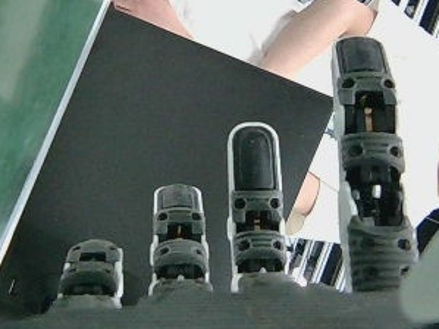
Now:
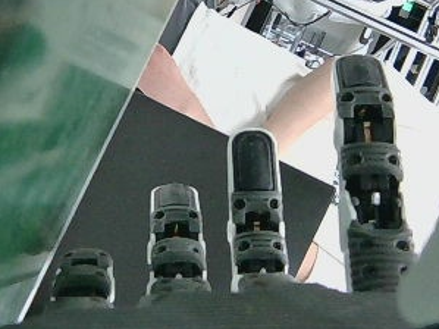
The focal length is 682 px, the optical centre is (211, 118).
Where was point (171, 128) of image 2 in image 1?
[167, 52]
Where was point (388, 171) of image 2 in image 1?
moved
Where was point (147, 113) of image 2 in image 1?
[143, 39]
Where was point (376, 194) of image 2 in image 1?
moved
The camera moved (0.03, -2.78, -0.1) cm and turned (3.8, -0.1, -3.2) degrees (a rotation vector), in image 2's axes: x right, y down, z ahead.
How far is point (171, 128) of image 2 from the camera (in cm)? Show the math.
Same point in image 1: (167, 52)
Lens distortion: small
Corrected for the turn = (167, 52) rotated by (-3.8, 0.1, 3.2) degrees = (171, 95)
Parallax in y = 95 − 128 = -33 px
Pixels from centre = 95 − 118 = -23 px
Depth = (focal length × move down − pixels from centre × move ahead) ÷ parallax = (682 × (-2.78) − (-23) × (-0.1)) ÷ (-33) = (-1895.96 − 2.3) ÷ (-33) = -1898.26 ÷ (-33) = 57.5 cm
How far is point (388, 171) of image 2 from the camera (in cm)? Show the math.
Same point in image 1: it moved, so can't triangulate
Estimated depth ≈ 18.4 cm
